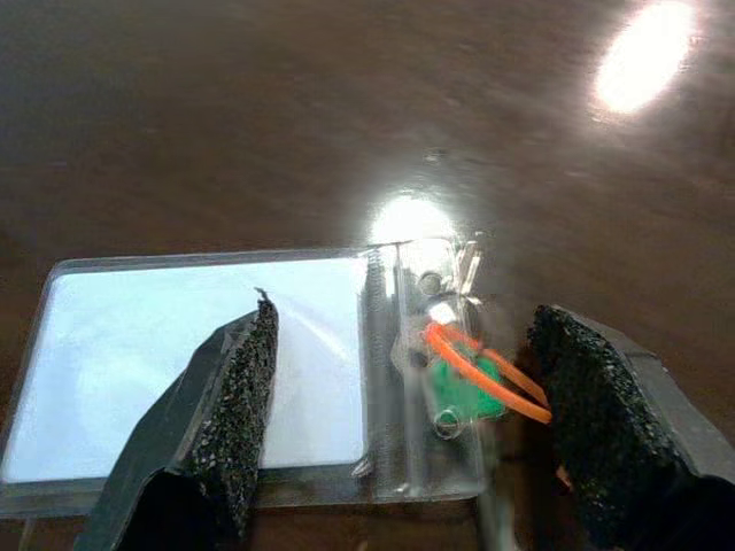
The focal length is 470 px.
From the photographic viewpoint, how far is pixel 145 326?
4.49 inches

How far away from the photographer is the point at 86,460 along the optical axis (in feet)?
0.327

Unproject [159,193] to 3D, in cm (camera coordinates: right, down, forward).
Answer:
(-6.3, -2.4, 13.8)

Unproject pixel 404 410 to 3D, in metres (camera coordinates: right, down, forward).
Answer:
(0.010, 0.032, 0.104)

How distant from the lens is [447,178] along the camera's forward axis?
5.60 inches

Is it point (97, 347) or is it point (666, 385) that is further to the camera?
point (97, 347)

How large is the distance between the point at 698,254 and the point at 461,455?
9.4 cm

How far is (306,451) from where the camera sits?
0.102m

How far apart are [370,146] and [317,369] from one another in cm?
7.7

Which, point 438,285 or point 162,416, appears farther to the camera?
point 438,285

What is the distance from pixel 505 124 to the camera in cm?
15.2

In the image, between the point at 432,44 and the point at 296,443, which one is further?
the point at 432,44

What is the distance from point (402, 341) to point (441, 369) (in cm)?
1.2

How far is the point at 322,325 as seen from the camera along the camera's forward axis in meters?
0.116

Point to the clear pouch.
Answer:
(138, 344)

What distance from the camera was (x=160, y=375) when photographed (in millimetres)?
108

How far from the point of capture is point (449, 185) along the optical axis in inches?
5.55
